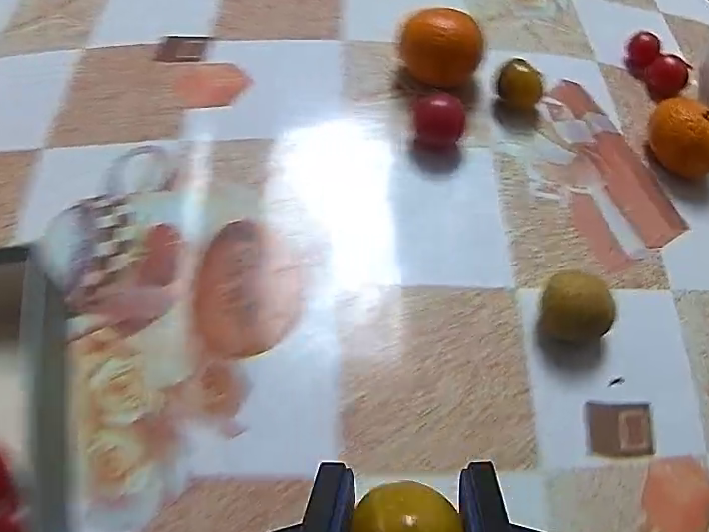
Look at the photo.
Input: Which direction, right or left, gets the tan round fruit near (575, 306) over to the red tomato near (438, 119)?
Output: left
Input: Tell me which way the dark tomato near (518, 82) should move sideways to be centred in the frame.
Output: left
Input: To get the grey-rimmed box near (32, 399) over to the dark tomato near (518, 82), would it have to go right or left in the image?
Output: right
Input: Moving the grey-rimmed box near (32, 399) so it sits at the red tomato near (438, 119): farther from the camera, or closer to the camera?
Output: farther
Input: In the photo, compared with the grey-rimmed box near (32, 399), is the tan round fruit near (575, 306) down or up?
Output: up
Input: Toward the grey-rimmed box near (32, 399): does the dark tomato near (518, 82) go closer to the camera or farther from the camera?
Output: closer
